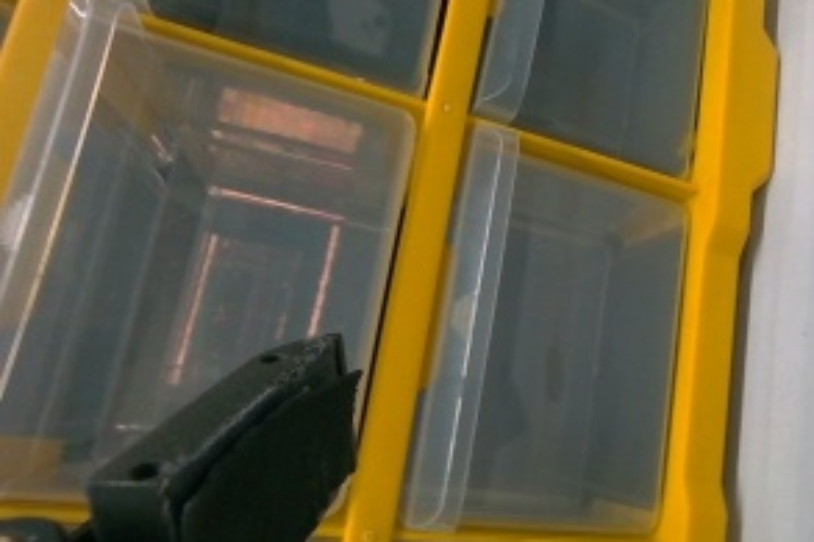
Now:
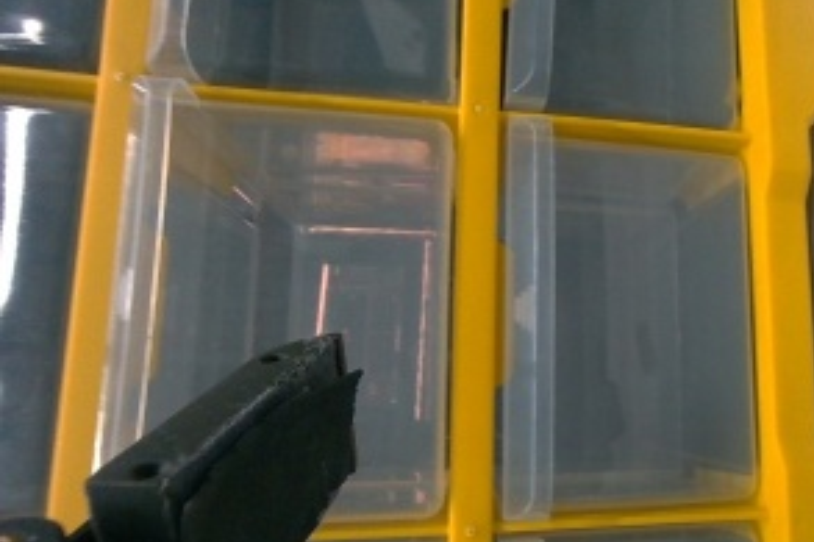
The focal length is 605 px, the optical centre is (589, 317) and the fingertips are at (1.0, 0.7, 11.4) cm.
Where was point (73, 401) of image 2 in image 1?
out of view
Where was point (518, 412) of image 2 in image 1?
[438, 419]
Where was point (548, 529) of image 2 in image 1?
out of view
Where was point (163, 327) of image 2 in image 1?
[51, 267]
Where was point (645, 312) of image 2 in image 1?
[561, 338]
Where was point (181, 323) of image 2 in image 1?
[80, 268]
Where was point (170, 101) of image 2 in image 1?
[115, 26]
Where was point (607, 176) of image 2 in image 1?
[543, 197]
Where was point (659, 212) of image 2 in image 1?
[594, 243]
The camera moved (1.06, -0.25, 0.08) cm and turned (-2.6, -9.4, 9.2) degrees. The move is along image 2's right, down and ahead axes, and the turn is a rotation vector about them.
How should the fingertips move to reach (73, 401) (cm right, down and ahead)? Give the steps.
Match in image 1: out of view, so can't triangulate
Estimated depth ≈ 14.8 cm
Right of the camera ≈ -12.8 cm
Down from the camera ≈ 2.1 cm
From the fingertips = (right, down, depth) - fingertips = (-12.8, 2.1, 14.8) - (1.0, 0.7, 11.4) = (-13.8, 1.4, 3.4) cm
Is that point where the fingertips would close? no
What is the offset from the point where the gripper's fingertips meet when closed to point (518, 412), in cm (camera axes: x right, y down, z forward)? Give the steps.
Match in image 1: (438, 419)
Lens distortion: small
Without the rotation = (438, 419) rotated by (2.6, 9.4, -9.2) degrees = (556, 403)
Parallax in x = 556 - 518 = 38 px
Pixels from centre = 556 - 589 = -33 px
Depth = (focal length × move right - pixels from centre × move ahead) / parallax = (605 × 1.06 - (-33) × 0.08) / 38 = (641.3 - (-2.64)) / 38 = 643.94 / 38 = 16.9 cm
Right of the camera = (x - centre x) × depth / focal length = (518 - 589) × 16.9 / 605 = -2.0 cm
Down from the camera = (y - centre y) × depth / focal length = (412 - 317) × 16.9 / 605 = 2.7 cm
From the fingertips = (right, down, depth) - fingertips = (-2.0, 2.7, 16.9) - (1.0, 0.7, 11.4) = (-3.0, 2.0, 5.5) cm
Is that point where the fingertips would close? no
